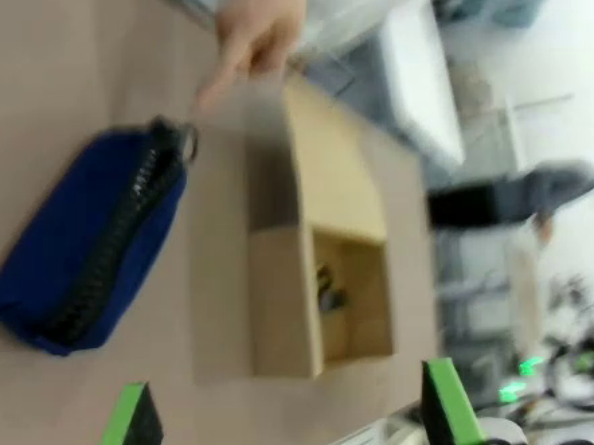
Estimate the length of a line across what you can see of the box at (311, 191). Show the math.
Actual span ~ 41.0 cm
Endpoints: (304, 81), (324, 370)
Span in the image = sqrt((324 - 304)**2 + (370 - 81)**2) = 290 px
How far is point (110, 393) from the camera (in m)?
0.409
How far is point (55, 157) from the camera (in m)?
0.394
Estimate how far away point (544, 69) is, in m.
3.870
